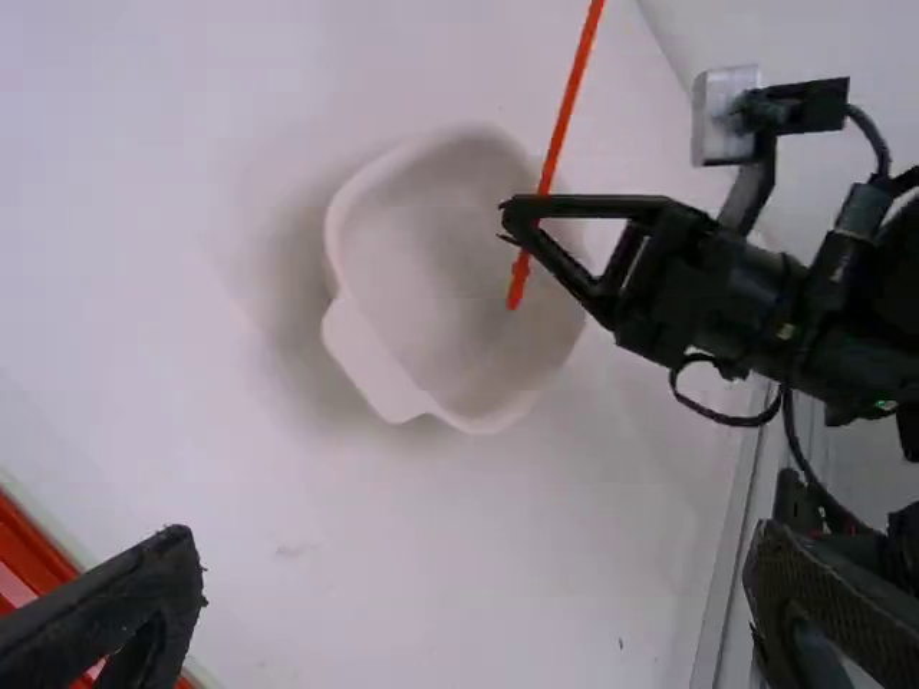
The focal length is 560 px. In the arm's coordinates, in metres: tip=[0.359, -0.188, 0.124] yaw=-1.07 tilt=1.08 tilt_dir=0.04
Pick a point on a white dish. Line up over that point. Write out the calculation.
White dish: pixel (420, 329)
Going straight down, the gripper lands at: (199, 591)
Error right in the image ≈ 0.090 m
Error up in the image ≈ 0.137 m
Image right, in the arm's axes = (cos(yaw), sin(yaw)) = (cos(-1.07), sin(-1.07)) = (0.480, -0.877)
Image up, in the arm's axes = (-sin(yaw), cos(yaw)) = (0.877, 0.480)
Move = error right × image right + error up × image up = 0.090 × (0.480, -0.877) + 0.137 × (0.877, 0.480) = (0.163, -0.013) m
New position = tip + move = (0.359, -0.188) + (0.163, -0.013) = (0.522, -0.201) m
Length of the move = √(0.163² + (-0.013)²) = 0.164 m
Lined up to begin with (within 0.02 m)? 0.164 ≥ 0.02, so no
